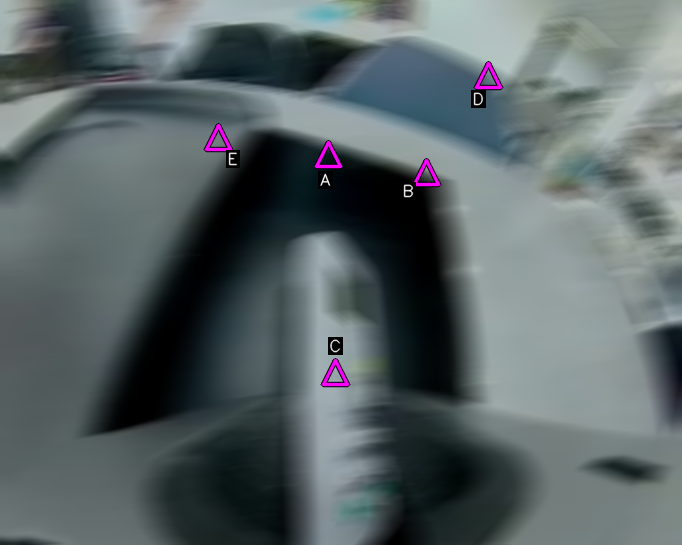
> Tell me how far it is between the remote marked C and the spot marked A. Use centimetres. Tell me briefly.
Around 12.1 centimeters.
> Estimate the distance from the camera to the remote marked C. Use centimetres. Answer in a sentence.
The camera is 9.6 centimeters from the remote marked C.
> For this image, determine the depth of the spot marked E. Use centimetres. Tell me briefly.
Around 11.3 centimeters.
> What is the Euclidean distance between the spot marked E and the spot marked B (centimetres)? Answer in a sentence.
It's about 21.6 centimeters.
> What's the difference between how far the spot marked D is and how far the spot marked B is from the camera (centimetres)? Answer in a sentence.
It's 13.9 centimeters farther away.
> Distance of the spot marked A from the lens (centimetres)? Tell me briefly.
14.5 centimeters, roughly.
